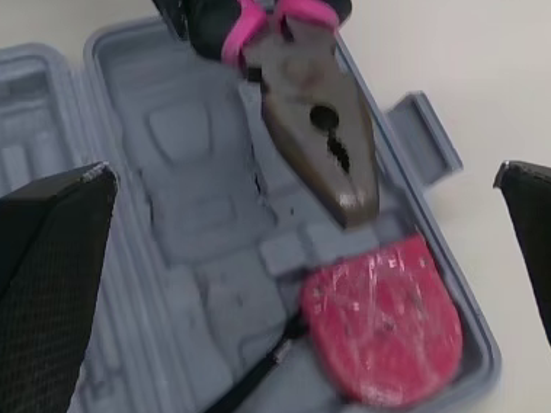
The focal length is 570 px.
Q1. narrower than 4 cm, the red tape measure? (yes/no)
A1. no

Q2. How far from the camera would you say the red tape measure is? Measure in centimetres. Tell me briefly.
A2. The range from the camera to the red tape measure is 21.5 cm.

